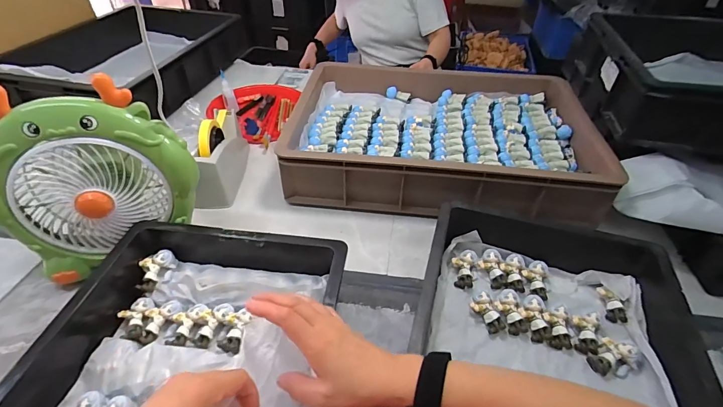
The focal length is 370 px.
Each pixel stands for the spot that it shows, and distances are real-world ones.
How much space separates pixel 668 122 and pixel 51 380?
1022 millimetres

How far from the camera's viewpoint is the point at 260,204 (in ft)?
2.303

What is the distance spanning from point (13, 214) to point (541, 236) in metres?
0.702

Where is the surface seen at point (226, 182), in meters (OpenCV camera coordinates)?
(-0.245, -0.039, 0.681)

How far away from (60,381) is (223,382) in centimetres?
27.6

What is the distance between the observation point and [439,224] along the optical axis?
55.0 centimetres

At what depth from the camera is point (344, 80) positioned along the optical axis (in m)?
0.904

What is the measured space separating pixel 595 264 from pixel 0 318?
0.823 m

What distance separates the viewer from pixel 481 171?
61.5 centimetres

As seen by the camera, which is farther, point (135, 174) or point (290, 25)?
point (290, 25)

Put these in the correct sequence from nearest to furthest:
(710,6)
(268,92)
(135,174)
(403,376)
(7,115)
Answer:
(403,376) < (7,115) < (135,174) < (268,92) < (710,6)

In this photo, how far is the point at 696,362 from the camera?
0.380m

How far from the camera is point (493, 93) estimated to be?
841mm

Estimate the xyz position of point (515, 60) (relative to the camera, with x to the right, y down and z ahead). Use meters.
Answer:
(0.695, -0.643, 1.686)

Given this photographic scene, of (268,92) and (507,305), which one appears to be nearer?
(507,305)

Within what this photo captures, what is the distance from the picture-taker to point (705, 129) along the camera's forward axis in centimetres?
60.4

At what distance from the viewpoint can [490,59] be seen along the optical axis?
1.755 meters

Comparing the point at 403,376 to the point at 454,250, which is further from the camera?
the point at 454,250

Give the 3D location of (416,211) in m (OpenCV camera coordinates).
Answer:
(0.099, 0.015, 0.674)

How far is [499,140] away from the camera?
2.361 ft

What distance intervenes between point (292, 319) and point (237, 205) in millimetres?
413

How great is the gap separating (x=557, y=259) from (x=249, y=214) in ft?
1.694

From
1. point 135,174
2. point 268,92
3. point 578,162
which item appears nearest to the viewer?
point 135,174
